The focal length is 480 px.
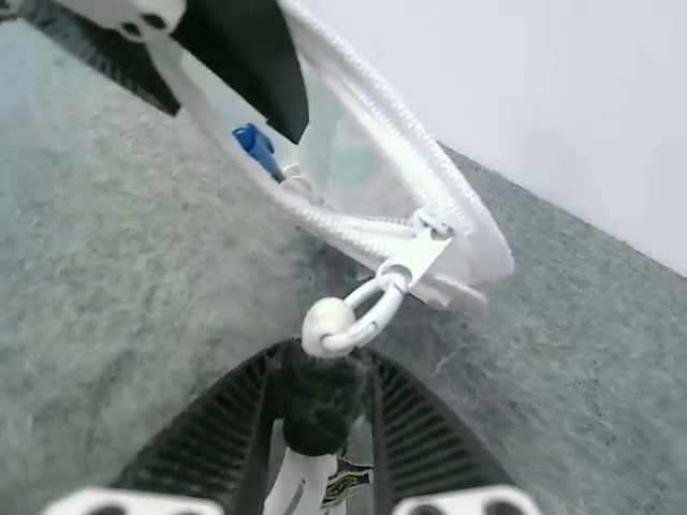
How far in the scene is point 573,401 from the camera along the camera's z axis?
272mm

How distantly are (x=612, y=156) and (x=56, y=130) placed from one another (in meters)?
0.415

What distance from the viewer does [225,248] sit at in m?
0.299

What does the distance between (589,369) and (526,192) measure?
178 millimetres

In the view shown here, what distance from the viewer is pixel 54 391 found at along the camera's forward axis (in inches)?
8.55

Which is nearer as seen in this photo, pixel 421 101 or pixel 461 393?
pixel 461 393

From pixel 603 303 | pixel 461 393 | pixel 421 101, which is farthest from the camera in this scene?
pixel 421 101

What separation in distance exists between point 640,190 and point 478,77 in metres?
0.161

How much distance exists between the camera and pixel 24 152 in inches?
12.79

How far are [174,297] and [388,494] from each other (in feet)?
0.693

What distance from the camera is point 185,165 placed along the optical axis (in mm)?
350

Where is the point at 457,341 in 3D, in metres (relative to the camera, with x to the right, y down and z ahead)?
(0.061, 0.049, 0.285)

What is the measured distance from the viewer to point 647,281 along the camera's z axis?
0.367 metres

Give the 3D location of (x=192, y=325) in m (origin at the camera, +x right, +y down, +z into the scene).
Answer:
(-0.084, 0.035, 0.253)

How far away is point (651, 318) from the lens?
33.8cm

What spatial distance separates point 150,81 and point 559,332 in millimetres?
274

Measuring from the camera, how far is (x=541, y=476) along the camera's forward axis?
0.229m

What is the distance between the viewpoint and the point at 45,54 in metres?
0.418

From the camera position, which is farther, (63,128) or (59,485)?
(63,128)

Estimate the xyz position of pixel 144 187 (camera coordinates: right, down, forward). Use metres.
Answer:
(-0.140, -0.047, 0.325)

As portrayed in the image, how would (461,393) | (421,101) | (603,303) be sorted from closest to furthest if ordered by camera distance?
(461,393), (603,303), (421,101)

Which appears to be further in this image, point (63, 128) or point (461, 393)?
point (63, 128)

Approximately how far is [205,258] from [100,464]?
0.126m
